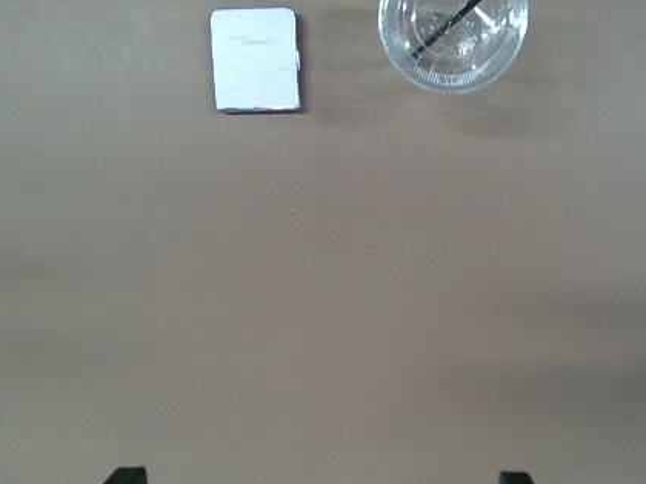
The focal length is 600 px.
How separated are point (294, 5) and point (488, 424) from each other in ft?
1.446

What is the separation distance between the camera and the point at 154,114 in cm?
56.6

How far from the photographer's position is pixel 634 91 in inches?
20.35

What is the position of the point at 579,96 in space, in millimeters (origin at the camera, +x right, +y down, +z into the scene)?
(230, -131, 523)

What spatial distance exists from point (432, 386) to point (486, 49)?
1.084ft

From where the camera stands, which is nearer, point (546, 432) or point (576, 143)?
point (576, 143)

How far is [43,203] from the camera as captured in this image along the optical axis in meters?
0.591

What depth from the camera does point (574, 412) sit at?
0.572 metres

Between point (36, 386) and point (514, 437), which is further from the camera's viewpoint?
point (36, 386)

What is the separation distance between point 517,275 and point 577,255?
0.059 meters

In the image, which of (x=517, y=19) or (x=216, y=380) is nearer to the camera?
(x=517, y=19)

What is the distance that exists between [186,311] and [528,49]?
403 mm

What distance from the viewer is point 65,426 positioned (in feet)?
2.069

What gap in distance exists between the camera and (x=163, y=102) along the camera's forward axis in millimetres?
563

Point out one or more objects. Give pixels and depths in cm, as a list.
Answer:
- cup (454,13): 39.7 cm
- phone (254,60): 53.1 cm

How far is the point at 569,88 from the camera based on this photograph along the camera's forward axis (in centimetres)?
52.2

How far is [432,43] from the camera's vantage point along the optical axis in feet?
1.323

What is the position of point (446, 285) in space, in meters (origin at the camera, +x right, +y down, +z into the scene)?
(0.119, 0.042, 0.564)
